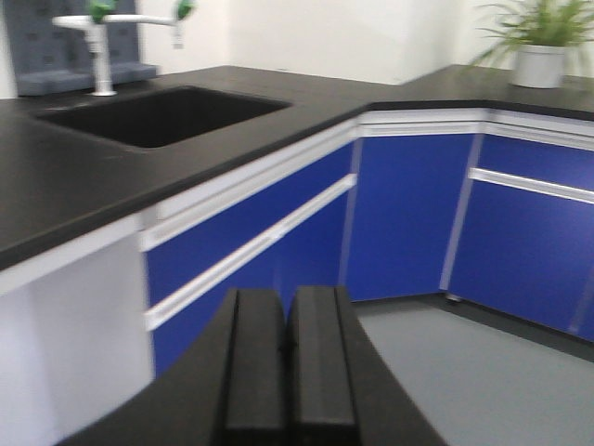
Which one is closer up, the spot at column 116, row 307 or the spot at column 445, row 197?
spot at column 116, row 307
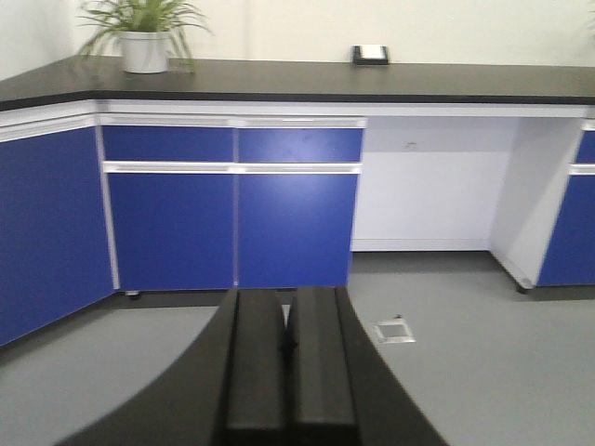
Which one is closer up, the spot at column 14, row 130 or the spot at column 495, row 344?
spot at column 14, row 130
